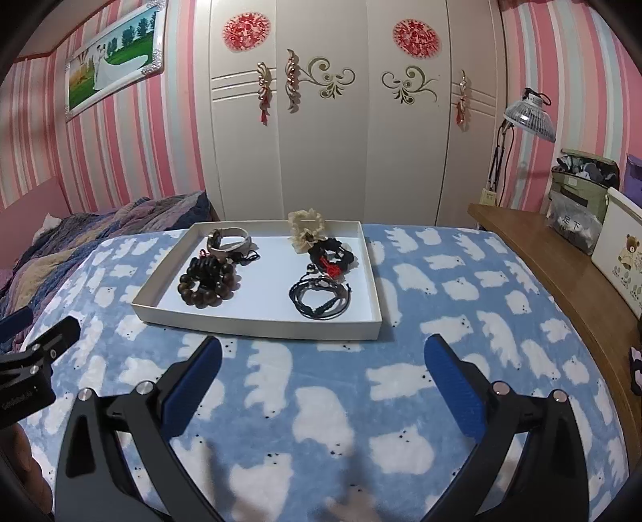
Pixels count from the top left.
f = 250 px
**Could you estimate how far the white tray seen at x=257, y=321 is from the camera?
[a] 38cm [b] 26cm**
b

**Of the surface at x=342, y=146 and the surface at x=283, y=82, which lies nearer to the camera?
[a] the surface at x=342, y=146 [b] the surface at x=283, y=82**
b

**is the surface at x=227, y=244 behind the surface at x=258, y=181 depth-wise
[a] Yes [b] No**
b

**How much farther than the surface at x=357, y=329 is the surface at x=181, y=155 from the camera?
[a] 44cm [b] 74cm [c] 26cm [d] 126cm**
d

